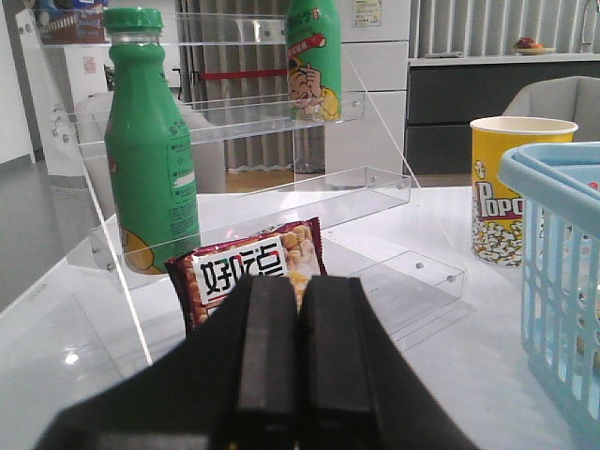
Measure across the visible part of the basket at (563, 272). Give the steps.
Physical size: about 20.9 cm
Edge pixels: (549, 142), (549, 396)
Size in the image = 396 - 142 = 254 px
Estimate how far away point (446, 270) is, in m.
0.580
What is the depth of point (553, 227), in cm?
32.5
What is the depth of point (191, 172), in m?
0.382
